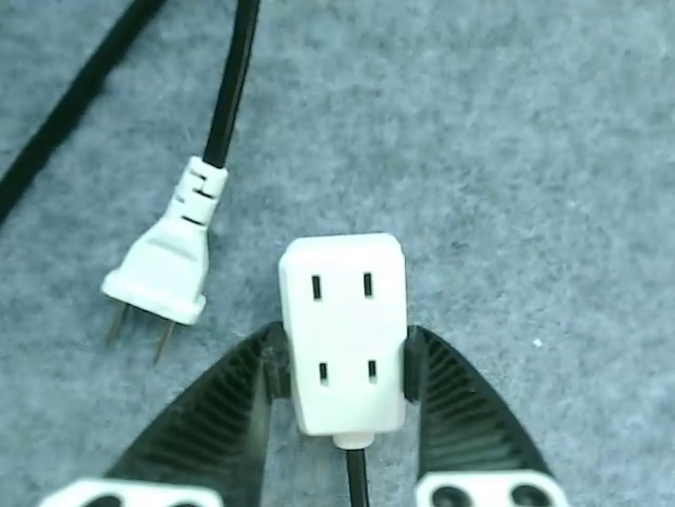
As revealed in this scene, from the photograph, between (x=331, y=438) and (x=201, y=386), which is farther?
(x=331, y=438)

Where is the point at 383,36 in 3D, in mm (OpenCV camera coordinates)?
(9, -54, 118)

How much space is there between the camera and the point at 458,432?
0.087m

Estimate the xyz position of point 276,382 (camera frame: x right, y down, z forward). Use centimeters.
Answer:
(-1.6, 2.9, 10.7)

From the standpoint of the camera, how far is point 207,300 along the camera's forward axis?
4.99 inches

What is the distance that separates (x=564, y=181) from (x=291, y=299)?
79 millimetres

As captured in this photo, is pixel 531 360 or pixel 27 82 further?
pixel 531 360

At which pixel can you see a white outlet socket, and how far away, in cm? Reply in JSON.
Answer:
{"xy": [344, 300], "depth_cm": 11.0}

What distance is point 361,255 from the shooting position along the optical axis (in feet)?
0.352

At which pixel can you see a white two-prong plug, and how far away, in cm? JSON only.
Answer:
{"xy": [158, 270], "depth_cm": 11.3}

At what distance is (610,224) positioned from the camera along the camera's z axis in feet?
0.429

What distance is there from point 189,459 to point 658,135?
5.37 inches

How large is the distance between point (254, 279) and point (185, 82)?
0.052 m

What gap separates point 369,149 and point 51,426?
0.115 m

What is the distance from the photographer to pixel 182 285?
114 mm

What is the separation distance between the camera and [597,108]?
0.125 meters

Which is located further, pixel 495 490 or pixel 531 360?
pixel 531 360

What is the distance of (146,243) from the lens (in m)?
0.112

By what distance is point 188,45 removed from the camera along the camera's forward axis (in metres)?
0.115
